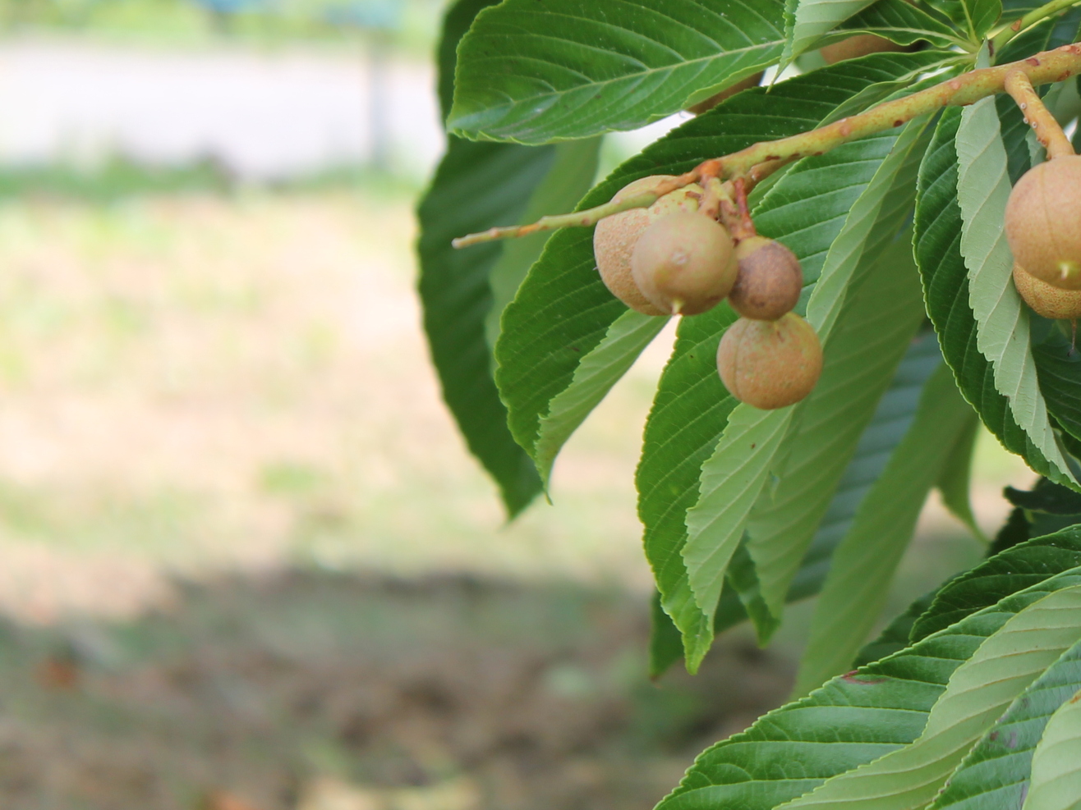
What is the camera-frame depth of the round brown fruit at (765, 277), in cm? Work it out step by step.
Edges: (765, 237), (765, 321)
Real size across the view ≈ 2.3 cm
Apparent size = 321 − 237 = 84 px
Focal length ≈ 5660 px
Distance = focal length × real size ÷ apparent size = 5660 × 2.3 ÷ 84 = 155.0 cm
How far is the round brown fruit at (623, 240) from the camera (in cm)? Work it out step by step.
Edges: (651, 175), (633, 310)
Real size across the view ≈ 3.9 cm
Apparent size = √((651 − 633)² + (310 − 175)²) = 136 px
Distance = focal length × real size ÷ apparent size = 5660 × 3.9 ÷ 136 = 162.3 cm
